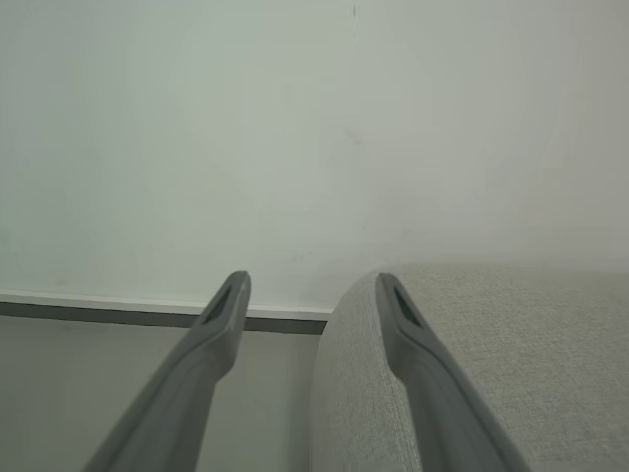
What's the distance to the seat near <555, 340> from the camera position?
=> Roughly 23.5 cm from the viewpoint.
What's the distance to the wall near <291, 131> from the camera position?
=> Roughly 51.6 cm from the viewpoint.
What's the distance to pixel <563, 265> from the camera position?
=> Roughly 63.3 cm from the viewpoint.
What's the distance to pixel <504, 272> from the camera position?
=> Roughly 33.7 cm from the viewpoint.
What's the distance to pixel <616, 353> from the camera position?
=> Roughly 22.2 cm from the viewpoint.
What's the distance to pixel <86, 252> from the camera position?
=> Roughly 60.3 cm from the viewpoint.
